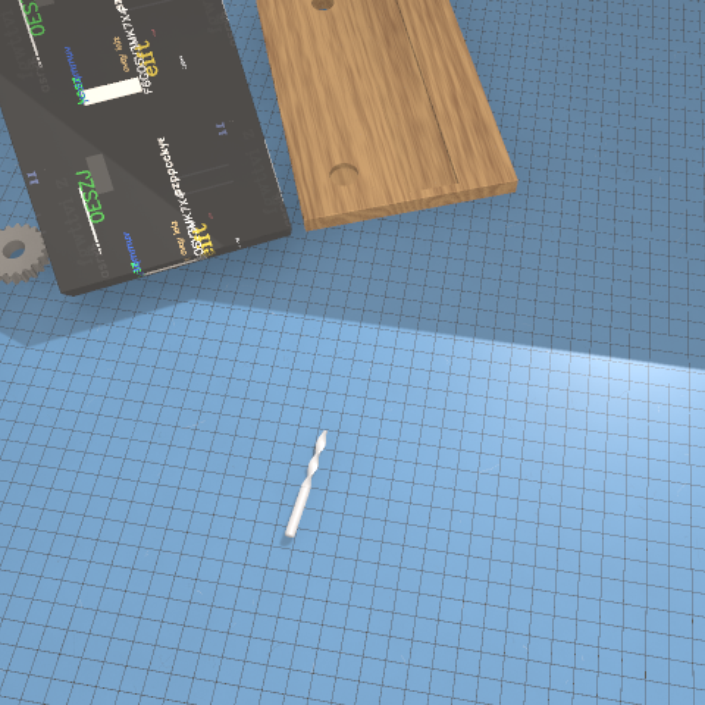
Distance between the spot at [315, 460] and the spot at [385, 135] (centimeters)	21
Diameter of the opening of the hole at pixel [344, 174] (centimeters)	2
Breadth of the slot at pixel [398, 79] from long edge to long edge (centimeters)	3
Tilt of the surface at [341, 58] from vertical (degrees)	90
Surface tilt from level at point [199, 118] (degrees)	29
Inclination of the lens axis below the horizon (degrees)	63
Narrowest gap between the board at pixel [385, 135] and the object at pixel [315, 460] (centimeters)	13
